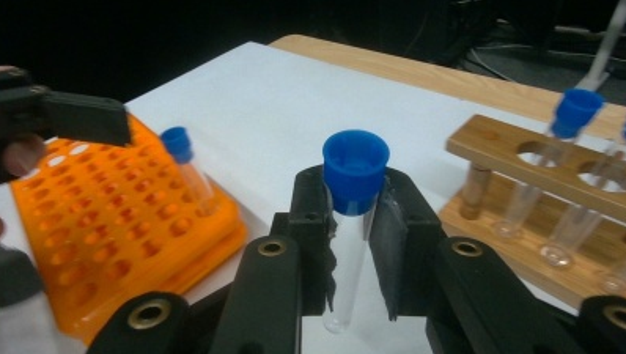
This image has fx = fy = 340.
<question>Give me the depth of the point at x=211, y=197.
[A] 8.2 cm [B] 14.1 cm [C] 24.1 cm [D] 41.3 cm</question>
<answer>C</answer>
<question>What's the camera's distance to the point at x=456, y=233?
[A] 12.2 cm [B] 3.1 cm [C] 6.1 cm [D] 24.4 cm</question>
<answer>D</answer>
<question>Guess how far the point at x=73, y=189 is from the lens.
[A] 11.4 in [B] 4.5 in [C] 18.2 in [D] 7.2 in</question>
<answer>A</answer>
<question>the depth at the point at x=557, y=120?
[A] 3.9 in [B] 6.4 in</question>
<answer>B</answer>
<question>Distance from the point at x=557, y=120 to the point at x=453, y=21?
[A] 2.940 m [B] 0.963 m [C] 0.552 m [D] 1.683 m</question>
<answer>D</answer>
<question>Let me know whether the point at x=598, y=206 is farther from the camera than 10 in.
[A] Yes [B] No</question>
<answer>B</answer>
